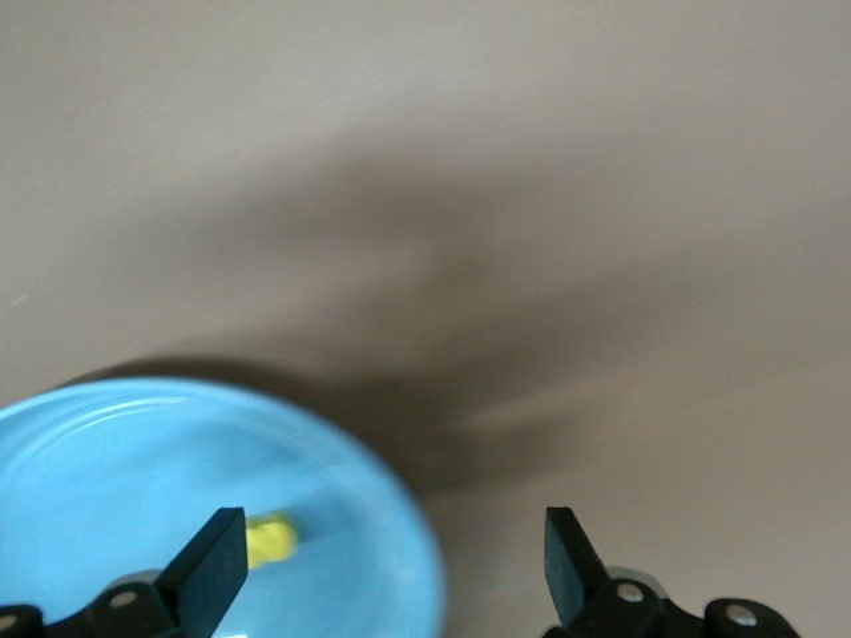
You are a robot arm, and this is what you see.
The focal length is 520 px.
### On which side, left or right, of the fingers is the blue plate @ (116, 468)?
From what I can see, left.

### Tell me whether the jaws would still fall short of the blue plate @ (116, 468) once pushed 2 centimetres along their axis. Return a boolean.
true

